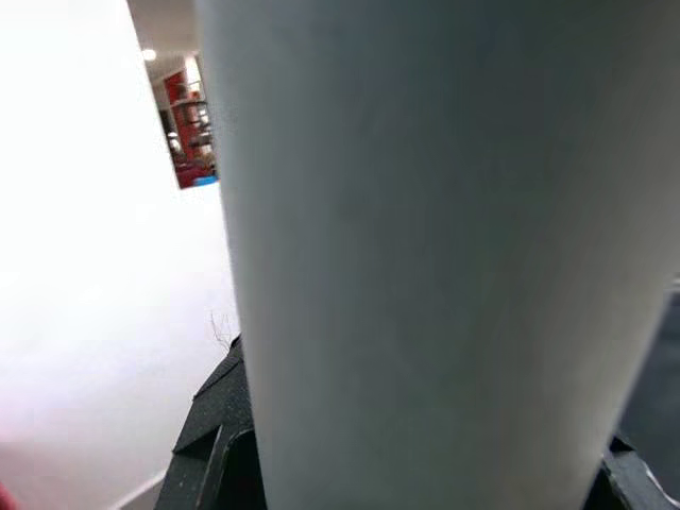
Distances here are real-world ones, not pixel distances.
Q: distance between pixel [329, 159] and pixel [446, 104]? 0.012 m
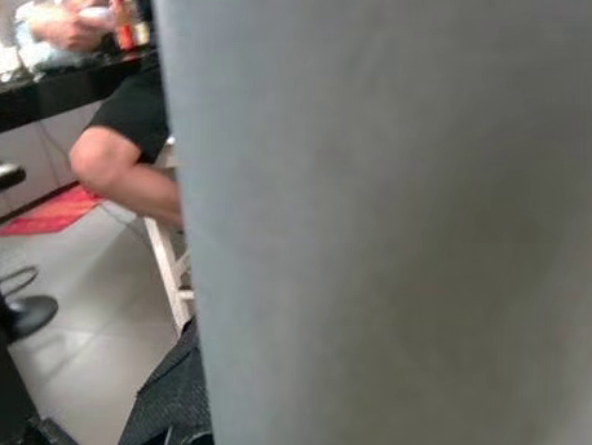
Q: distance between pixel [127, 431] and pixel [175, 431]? 0.007 m
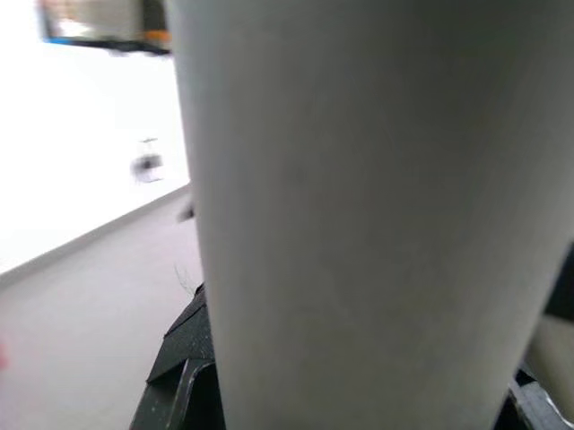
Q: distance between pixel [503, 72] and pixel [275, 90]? 0.025 m
